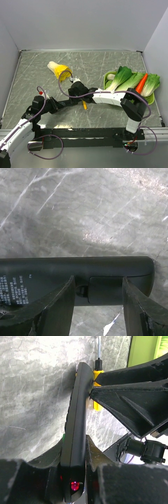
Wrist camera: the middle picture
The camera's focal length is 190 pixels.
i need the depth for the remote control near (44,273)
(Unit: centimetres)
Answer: Looks like 15.1 centimetres.
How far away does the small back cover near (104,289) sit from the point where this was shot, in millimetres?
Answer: Its depth is about 155 millimetres.
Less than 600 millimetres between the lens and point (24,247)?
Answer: yes
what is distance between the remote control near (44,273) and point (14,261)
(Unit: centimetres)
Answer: It comes to 2.6 centimetres.
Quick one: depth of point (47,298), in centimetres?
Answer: Somewhere near 10.4 centimetres.
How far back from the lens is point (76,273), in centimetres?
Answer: Point (76,273) sits about 15.3 centimetres away.
